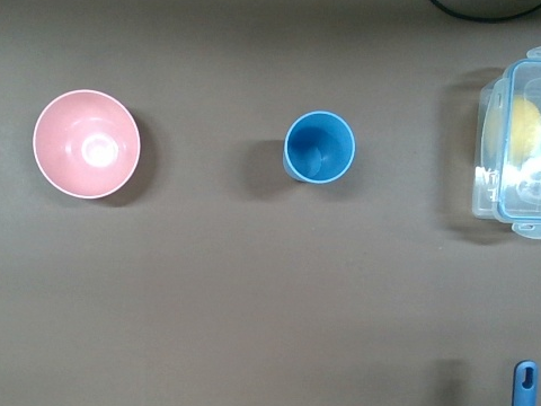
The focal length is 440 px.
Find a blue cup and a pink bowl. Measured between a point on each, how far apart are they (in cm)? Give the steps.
Blue cup: at (320, 146), depth ≈ 59.3 cm
Pink bowl: at (87, 143), depth ≈ 58.8 cm
Difference across the image ≈ 31.6 cm
Depth difference = 59.3 − 58.8 = 0.5 cm
Total distance = √(difference across the image² + depth difference²) = √(31.6² + 0.5²) = 31.6 cm
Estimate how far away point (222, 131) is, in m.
0.605
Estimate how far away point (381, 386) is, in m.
0.644
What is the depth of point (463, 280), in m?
0.633
